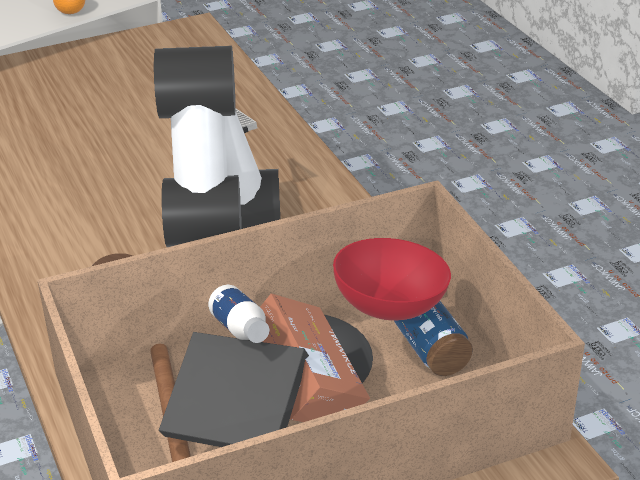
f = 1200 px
Please report the distance between the lens and the box located at <232, 390>. Answer in feet.
5.0 feet.
Distance from camera to the jar located at <438, 340> minus distance to the surface at <282, 457>: what is it? Answer in feet.
0.9 feet.
I want to know how far the bowl located at <391, 277> is from the camera. Answer in feet.
5.7 feet.
